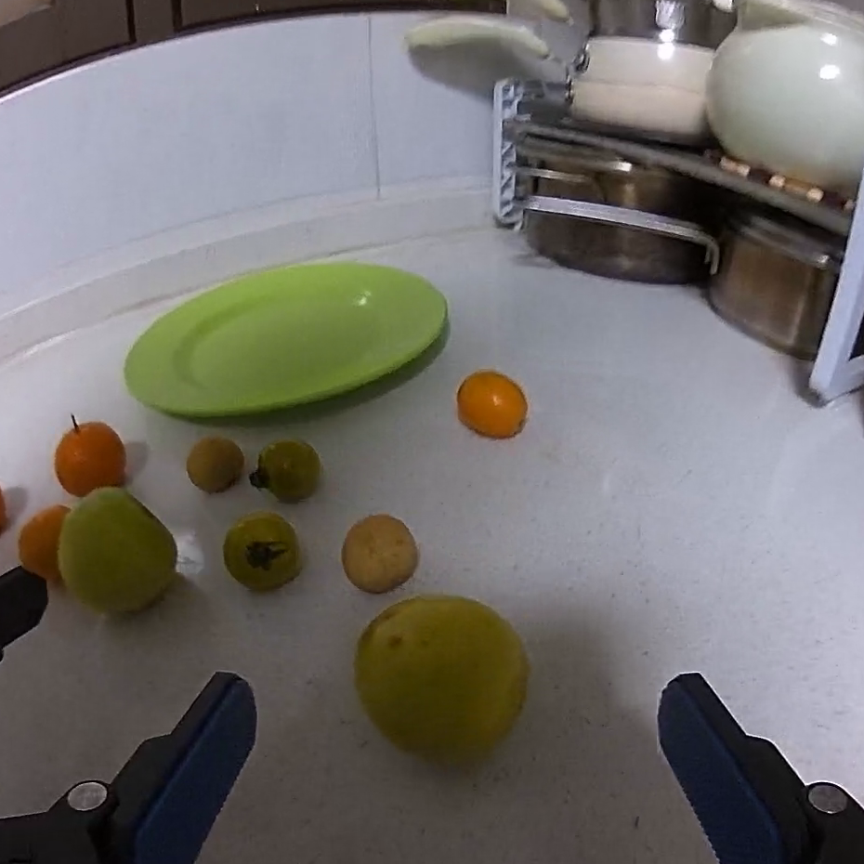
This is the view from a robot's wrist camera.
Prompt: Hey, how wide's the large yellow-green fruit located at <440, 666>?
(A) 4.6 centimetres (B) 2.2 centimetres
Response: A

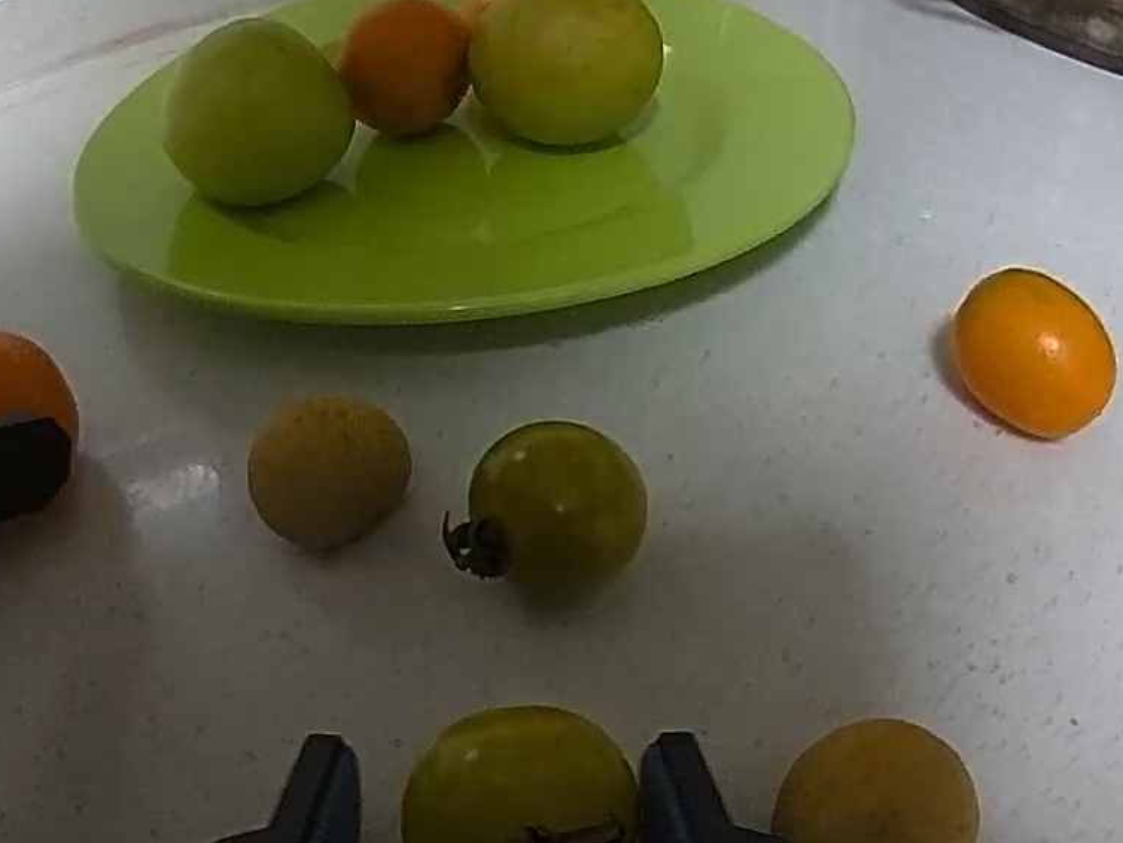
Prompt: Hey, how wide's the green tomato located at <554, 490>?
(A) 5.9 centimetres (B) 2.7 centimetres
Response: B

